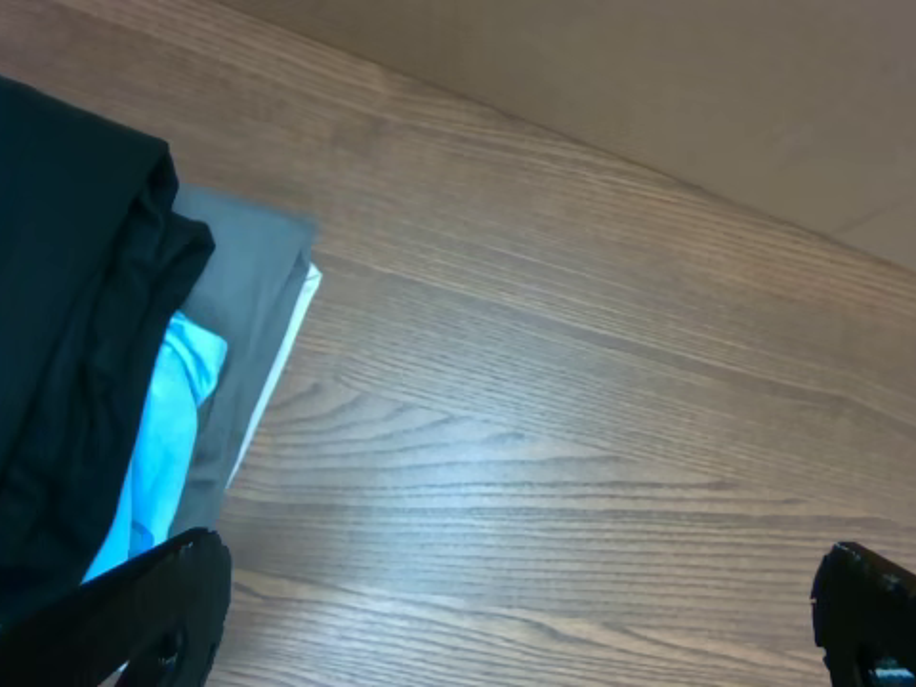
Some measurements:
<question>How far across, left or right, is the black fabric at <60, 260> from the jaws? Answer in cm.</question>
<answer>Left 17.8 centimeters.</answer>
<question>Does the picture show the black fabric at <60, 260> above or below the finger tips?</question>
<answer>Above.</answer>
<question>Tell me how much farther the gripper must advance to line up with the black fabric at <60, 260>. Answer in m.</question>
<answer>0.153 meters.</answer>
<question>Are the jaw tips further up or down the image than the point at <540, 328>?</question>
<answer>Down.</answer>
